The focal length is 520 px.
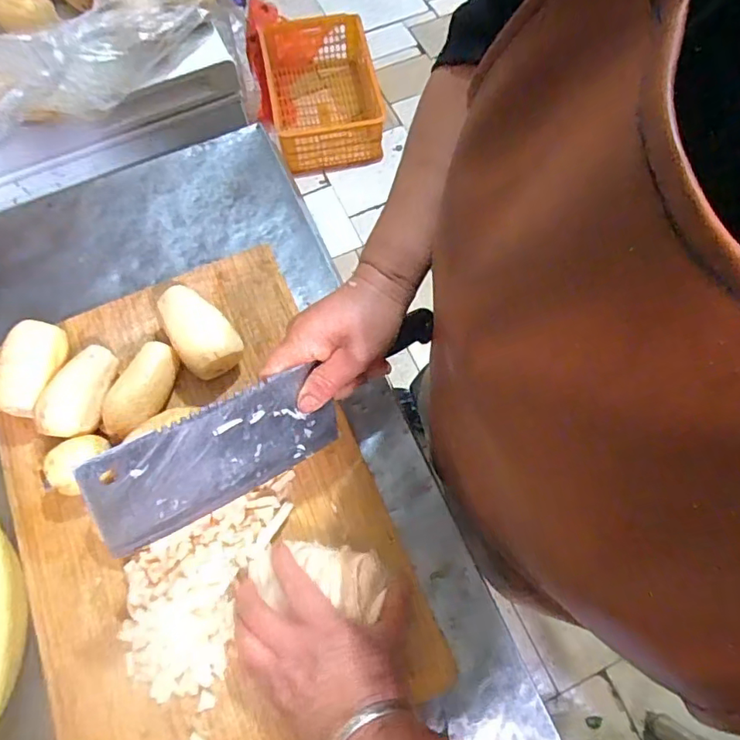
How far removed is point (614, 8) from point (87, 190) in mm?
610

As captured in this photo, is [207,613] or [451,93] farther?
[207,613]

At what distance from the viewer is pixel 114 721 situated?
410mm

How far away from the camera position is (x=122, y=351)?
517 millimetres

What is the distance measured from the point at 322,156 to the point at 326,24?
51.9 cm

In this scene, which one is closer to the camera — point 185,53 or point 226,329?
point 226,329

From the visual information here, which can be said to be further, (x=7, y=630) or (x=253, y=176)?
(x=253, y=176)

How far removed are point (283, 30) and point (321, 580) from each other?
5.940 ft

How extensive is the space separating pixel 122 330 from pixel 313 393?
0.260m

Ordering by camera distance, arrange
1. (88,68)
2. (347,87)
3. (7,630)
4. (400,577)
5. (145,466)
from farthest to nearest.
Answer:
(347,87) → (88,68) → (400,577) → (7,630) → (145,466)

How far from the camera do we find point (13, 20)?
0.606 metres

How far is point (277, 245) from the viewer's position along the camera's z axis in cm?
57.8

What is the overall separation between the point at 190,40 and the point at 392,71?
1374 mm

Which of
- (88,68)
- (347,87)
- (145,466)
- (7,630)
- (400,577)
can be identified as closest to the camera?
(145,466)

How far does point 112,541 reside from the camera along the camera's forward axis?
0.331 meters

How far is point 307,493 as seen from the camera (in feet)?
1.526

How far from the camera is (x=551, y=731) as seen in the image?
1.390 feet

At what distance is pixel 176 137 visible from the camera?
2.244ft

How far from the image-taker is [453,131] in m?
0.358

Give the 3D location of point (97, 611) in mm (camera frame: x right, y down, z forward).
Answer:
(-228, 201, 434)

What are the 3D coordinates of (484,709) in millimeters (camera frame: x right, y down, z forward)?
(94, 278, 427)

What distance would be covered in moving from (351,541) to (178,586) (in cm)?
14.4

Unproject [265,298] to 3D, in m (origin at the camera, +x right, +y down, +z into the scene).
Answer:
(-0.106, -0.073, 0.531)
